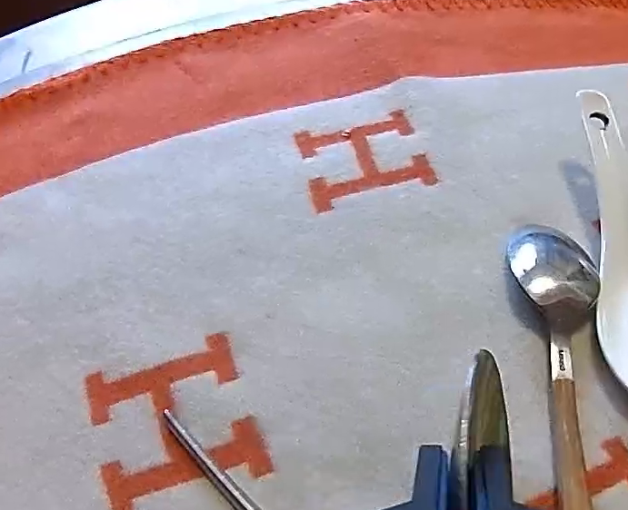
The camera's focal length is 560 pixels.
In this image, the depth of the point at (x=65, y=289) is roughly 174 mm.
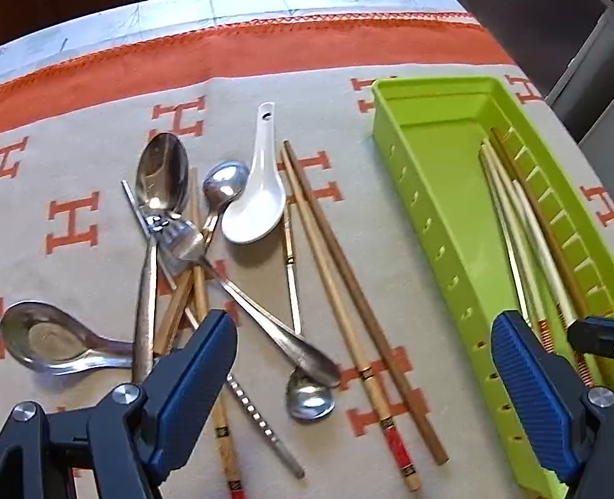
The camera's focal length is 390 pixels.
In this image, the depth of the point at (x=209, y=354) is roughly 102 mm.
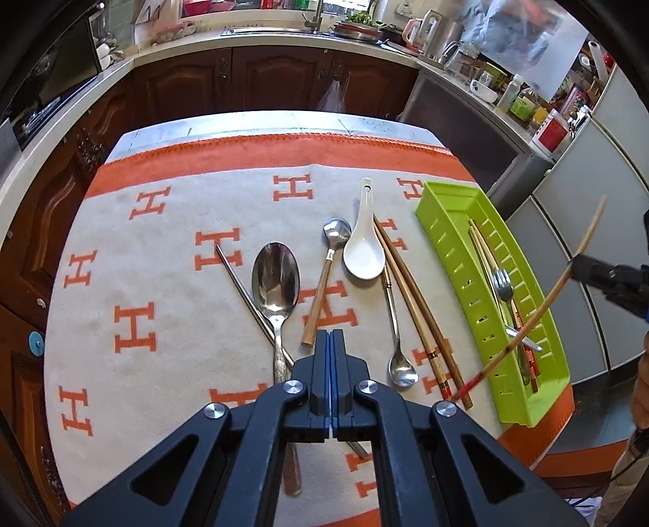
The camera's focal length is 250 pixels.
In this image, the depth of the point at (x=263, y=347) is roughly 187 mm.
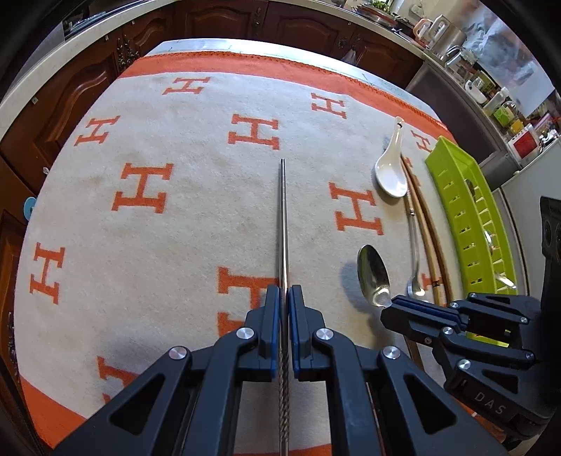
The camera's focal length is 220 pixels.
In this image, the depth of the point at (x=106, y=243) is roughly 115 mm.
